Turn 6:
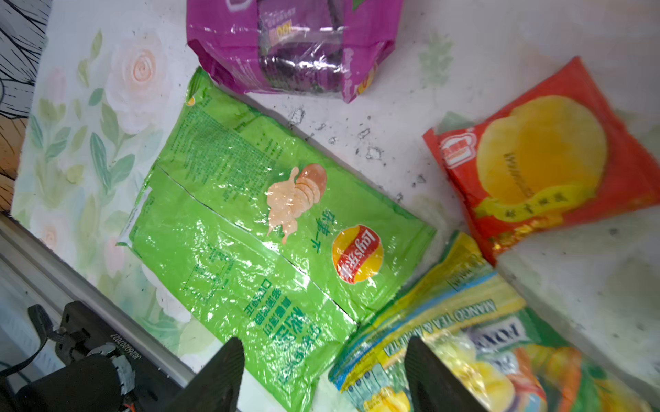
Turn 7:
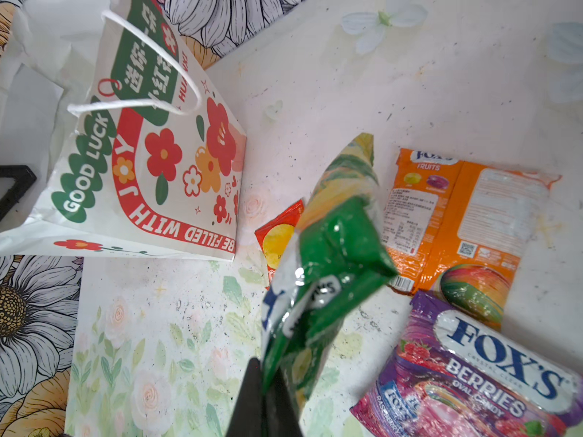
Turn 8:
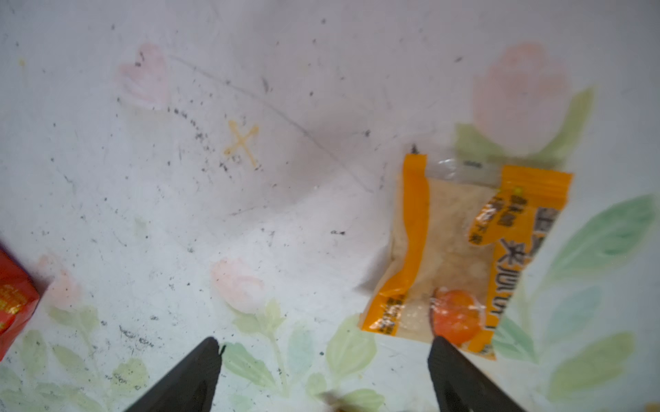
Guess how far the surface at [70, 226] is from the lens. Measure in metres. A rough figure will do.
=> 0.17
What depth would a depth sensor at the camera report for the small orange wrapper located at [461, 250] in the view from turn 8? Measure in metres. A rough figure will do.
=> 0.11
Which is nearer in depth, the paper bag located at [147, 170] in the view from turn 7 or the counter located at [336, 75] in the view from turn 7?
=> paper bag
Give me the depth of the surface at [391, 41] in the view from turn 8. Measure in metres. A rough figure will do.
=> 0.11
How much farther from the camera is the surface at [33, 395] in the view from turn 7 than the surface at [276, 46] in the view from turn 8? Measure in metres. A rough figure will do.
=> 0.35
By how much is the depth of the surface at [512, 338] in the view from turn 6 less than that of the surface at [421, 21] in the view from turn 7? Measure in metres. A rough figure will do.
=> 0.23
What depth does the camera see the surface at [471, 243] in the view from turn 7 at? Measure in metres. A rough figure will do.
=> 0.24
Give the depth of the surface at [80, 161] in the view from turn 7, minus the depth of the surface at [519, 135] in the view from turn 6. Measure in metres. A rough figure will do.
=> 0.03
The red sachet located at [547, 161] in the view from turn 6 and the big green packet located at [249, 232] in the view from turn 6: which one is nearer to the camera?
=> red sachet
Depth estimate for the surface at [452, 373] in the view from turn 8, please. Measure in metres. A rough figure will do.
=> 0.07
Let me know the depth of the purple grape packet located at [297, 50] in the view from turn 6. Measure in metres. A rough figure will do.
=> 0.13
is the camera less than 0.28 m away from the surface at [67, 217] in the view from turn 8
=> Yes.
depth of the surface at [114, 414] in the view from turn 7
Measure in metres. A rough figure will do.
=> 0.42
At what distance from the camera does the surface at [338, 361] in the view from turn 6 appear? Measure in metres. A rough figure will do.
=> 0.17
